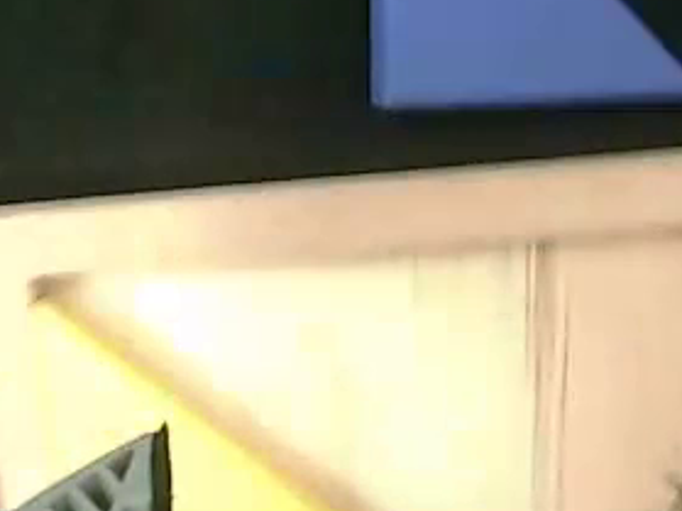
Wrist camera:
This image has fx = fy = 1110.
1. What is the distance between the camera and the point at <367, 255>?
165 mm
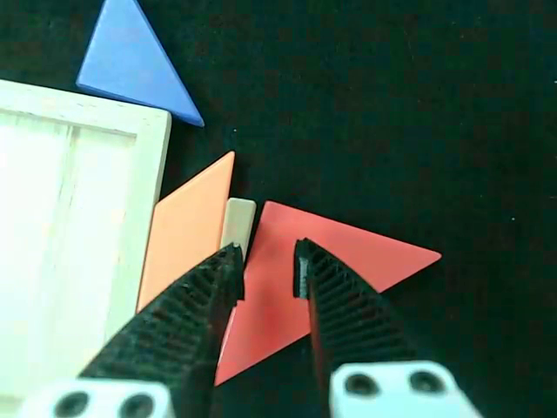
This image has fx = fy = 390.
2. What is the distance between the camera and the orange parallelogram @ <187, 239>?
142 mm
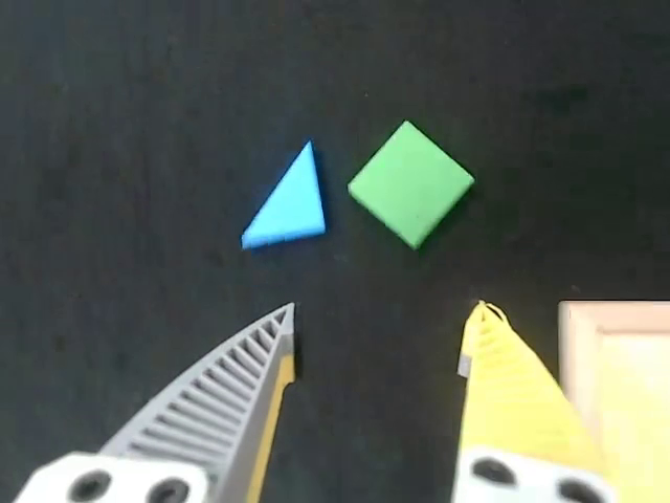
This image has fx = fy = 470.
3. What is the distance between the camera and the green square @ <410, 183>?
179 mm
